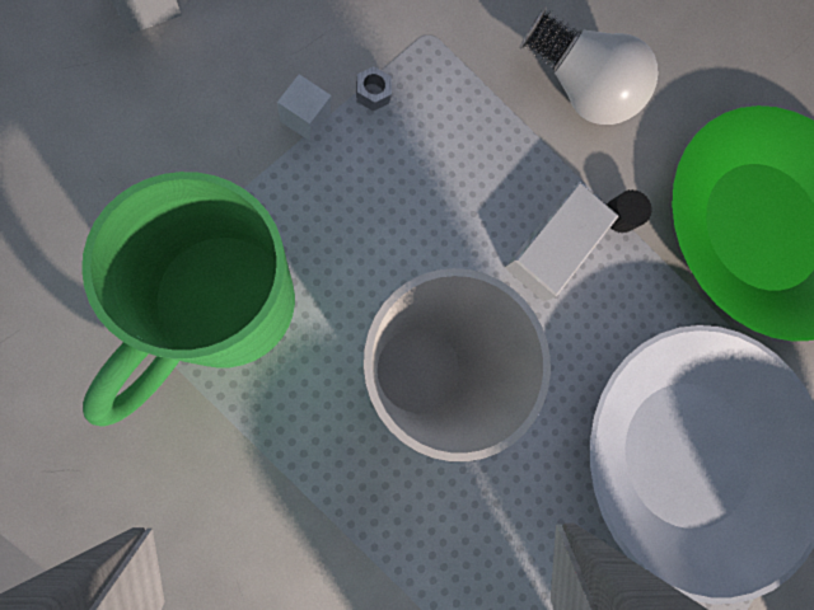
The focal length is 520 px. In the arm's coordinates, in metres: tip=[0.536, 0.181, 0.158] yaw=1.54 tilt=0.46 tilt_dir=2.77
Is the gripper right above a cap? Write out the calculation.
Cap: pixel (630, 210)
Where the gripper would land: (333, 449)
Error right in the image: about 0.169 m
Error up in the image: about 0.133 m
Image right, in the arm's axes = (cos(yaw), sin(yaw)) = (cos(1.54), sin(1.54)) = (0.031, 1.000)
Image up, in the arm's axes = (-sin(yaw), cos(yaw)) = (-1.000, 0.031)
Move = error right * image right + error up * image up = 0.169 * (0.031, 1.000) + 0.133 * (-1.000, 0.031) = (-0.128, 0.173) m
Goal = tip + move = (0.536, 0.181) + (-0.128, 0.173) = (0.408, 0.354) m
Distance to move = sqrt((-0.128)^2 + 0.173^2) = 0.215 m
Lined up (within 0.02 m)? 0.215 >= 0.02, so no
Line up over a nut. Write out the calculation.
Nut: pixel (378, 80)
Where the gripper would land: (333, 449)
Error right in the image: about 0.023 m
Error up in the image: about 0.208 m
Image right, in the arm's axes = (cos(yaw), sin(yaw)) = (cos(1.54), sin(1.54)) = (0.031, 1.000)
Image up, in the arm's axes = (-sin(yaw), cos(yaw)) = (-1.000, 0.031)
Move = error right * image right + error up * image up = 0.023 * (0.031, 1.000) + 0.208 * (-1.000, 0.031) = (-0.207, 0.029) m
Goal = tip + move = (0.536, 0.181) + (-0.207, 0.029) = (0.329, 0.210) m
Distance to move = sqrt((-0.207)^2 + 0.029^2) = 0.209 m
Lined up before moving (within 0.02 m)? 0.209 >= 0.02, so no
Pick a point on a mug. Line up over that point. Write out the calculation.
Mug: pixel (182, 284)
Where the gripper would land: (333, 449)
Error right in the image: about -0.078 m
Error up in the image: about 0.085 m
Image right, in the arm's axes = (cos(yaw), sin(yaw)) = (cos(1.54), sin(1.54)) = (0.031, 1.000)
Image up, in the arm's axes = (-sin(yaw), cos(yaw)) = (-1.000, 0.031)
Move = error right * image right + error up * image up = -0.078 * (0.031, 1.000) + 0.085 * (-1.000, 0.031) = (-0.087, -0.075) m
Goal = tip + move = (0.536, 0.181) + (-0.087, -0.075) = (0.449, 0.106) m
Distance to move = sqrt((-0.087)^2 + (-0.075)^2) = 0.115 m
Lined up before moving (within 0.02 m)? 0.115 >= 0.02, so no
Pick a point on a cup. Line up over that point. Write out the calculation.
Cup: pixel (457, 365)
Where the gripper would land: (333, 449)
Error right in the image: about 0.067 m
Error up in the image: about 0.043 m
Image right, in the arm's axes = (cos(yaw), sin(yaw)) = (cos(1.54), sin(1.54)) = (0.031, 1.000)
Image up, in the arm's axes = (-sin(yaw), cos(yaw)) = (-1.000, 0.031)
Move = error right * image right + error up * image up = 0.067 * (0.031, 1.000) + 0.043 * (-1.000, 0.031) = (-0.041, 0.068) m
Goal = tip + move = (0.536, 0.181) + (-0.041, 0.068) = (0.495, 0.249) m
Distance to move = sqrt((-0.041)^2 + 0.068^2) = 0.079 m
Lined up before moving (within 0.02 m)? 0.079 >= 0.02, so no
